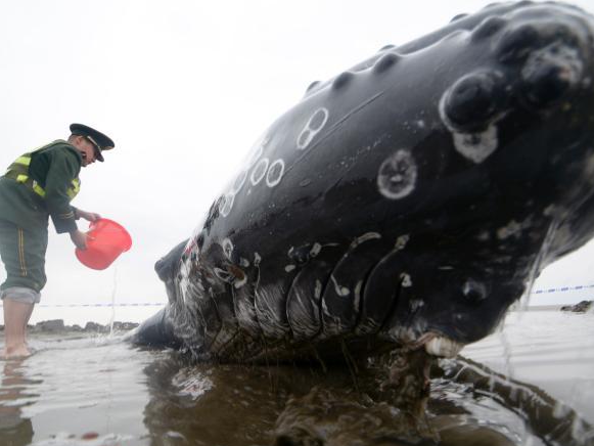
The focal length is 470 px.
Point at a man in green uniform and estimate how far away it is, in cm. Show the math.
Position in the image: (30, 220)
Edges: (1, 355), (73, 124)
Span in the image = √((73 − 1)² + (355 − 124)²) = 242 px
True span ≈ 153.5 cm
Distance = focal length × true span ÷ span in the image = 470 × 153.5 ÷ 242 = 298.1 cm
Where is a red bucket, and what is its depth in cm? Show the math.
Position in the image: (104, 244)
Edges: (85, 264), (121, 226)
Span in the image = √((121 − 85)² + (264 − 226)²) = 52 px
True span ≈ 34.6 cm
Distance = focal length × true span ÷ span in the image = 470 × 34.6 ÷ 52 = 312.7 cm
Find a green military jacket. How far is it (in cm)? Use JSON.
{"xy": [38, 189], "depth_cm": 301.2}
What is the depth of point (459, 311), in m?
1.161
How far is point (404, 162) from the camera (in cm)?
113.2
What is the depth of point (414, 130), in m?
1.118
